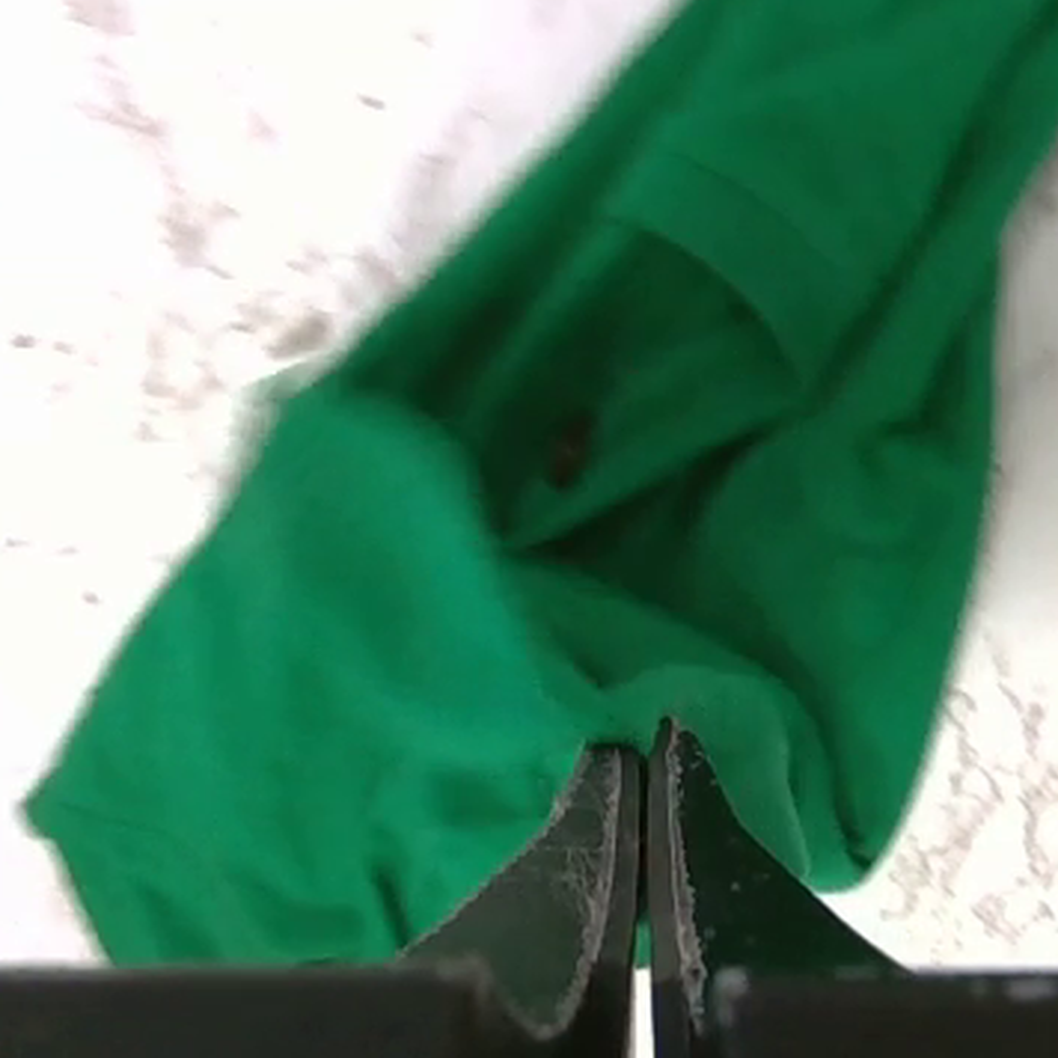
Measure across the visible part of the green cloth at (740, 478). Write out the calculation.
True size ≈ 15.3 cm
Opposite edges: (435, 272), (957, 625)
Size in pixels = √((957 − 435)² + (625 − 272)²) = 630 px
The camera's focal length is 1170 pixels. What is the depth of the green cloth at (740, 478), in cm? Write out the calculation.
Distance = focal length × true size ÷ size in pixels = 1170 × 15.3 ÷ 630 = 28.4 cm
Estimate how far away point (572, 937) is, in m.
0.082
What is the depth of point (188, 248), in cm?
35.0
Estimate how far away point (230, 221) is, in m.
0.340
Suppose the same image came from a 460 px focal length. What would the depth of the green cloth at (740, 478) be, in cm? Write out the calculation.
Distance = focal length × true size ÷ size in pixels = 460 × 15.3 ÷ 630 = 11.2 cm
